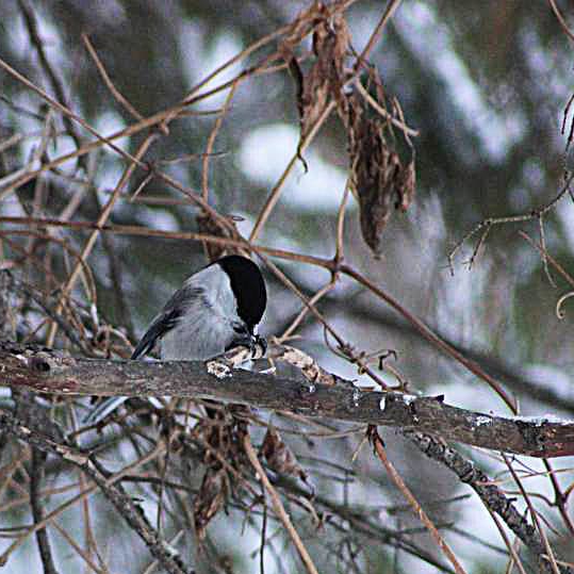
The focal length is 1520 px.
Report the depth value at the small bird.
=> ~63.3 cm
